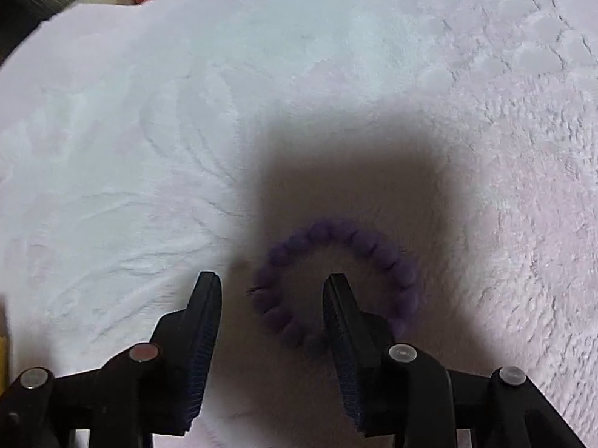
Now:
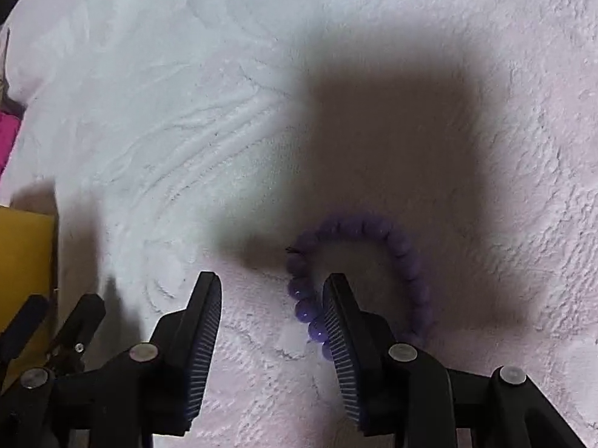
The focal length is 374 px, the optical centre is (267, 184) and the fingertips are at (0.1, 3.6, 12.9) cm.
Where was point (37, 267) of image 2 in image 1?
out of view
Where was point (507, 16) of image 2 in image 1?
[493, 146]
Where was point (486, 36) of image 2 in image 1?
[469, 173]
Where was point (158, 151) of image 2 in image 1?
[107, 296]
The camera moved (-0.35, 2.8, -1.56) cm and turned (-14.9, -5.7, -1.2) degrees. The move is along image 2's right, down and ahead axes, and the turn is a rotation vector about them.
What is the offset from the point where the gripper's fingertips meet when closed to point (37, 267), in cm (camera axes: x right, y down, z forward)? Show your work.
In image 1: out of view, so can't triangulate
Estimated depth ≈ 28.0 cm
Right of the camera ≈ -20.3 cm
Down from the camera ≈ 7.3 cm
From the fingertips = (right, down, depth) − fingertips = (-20.3, 7.3, 28.0) − (0.1, 3.6, 12.9) = (-20.4, 3.7, 15.1) cm
If I closed now, would that point be between the fingertips? no
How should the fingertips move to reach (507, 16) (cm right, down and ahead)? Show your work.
In image 1: (493, 146)
Lens distortion: too large to triangulate
Estimated depth ≈ 12.0 cm
Right of the camera ≈ 10.0 cm
Down from the camera ≈ -7.0 cm
From the fingertips = (right, down, depth) − fingertips = (10.0, -7.0, 12.0) − (0.1, 3.6, 12.9) = (9.9, -10.6, -0.9) cm
If I closed now, would that point be between the fingertips? no
